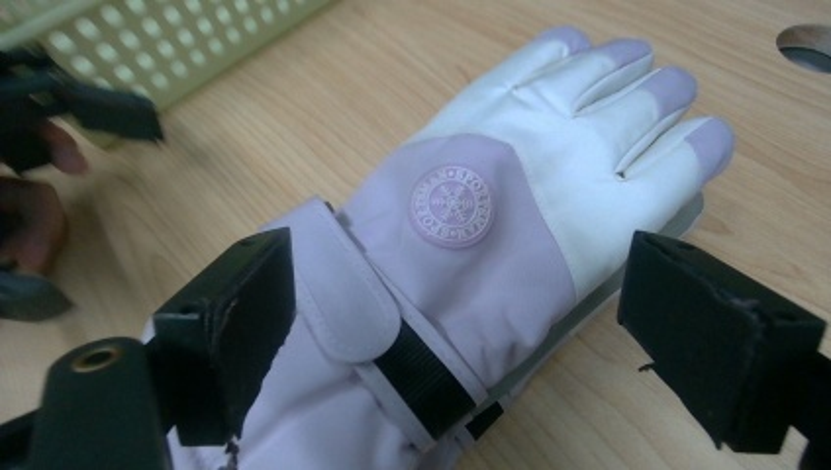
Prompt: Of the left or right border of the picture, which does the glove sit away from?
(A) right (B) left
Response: B

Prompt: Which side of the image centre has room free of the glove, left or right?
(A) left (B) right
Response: A

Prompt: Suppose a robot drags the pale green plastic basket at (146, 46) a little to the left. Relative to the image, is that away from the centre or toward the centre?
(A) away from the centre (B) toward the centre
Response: A

